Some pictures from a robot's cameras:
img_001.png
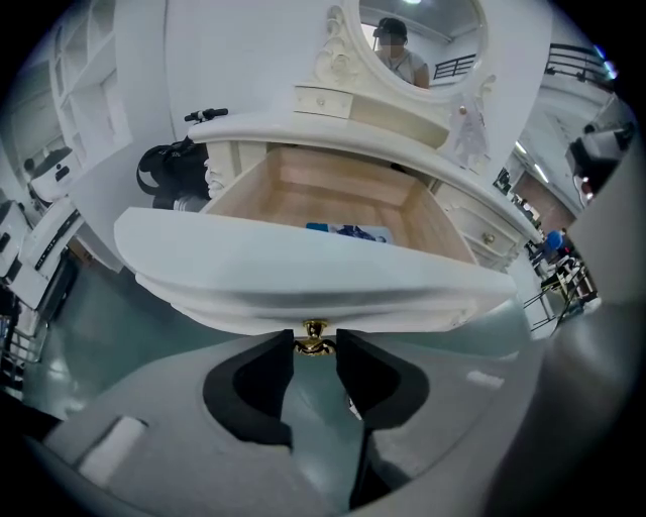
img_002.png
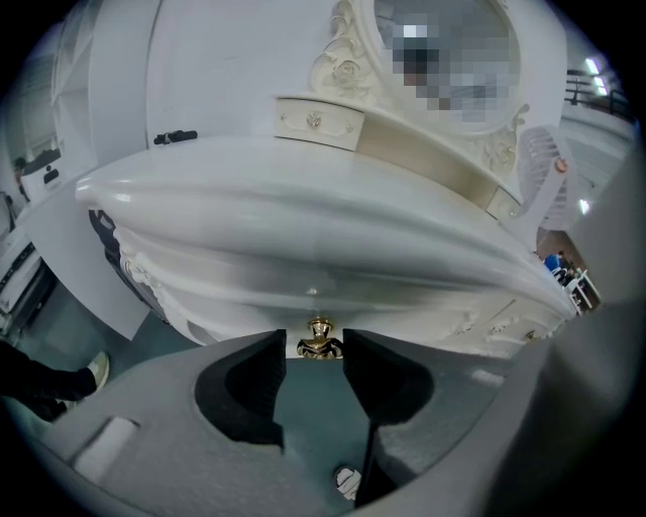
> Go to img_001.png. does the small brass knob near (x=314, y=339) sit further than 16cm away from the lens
no
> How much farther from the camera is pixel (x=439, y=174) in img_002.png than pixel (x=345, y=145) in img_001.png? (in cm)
11.0cm
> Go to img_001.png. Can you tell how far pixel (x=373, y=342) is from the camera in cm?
7.7cm
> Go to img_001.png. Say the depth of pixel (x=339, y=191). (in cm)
32.1cm
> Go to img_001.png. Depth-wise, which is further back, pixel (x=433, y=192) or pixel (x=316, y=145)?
pixel (x=433, y=192)
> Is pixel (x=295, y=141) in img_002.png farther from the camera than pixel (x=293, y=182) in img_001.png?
no
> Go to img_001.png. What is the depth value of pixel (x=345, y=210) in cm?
28.1cm
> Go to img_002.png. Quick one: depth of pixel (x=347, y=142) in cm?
25.0cm
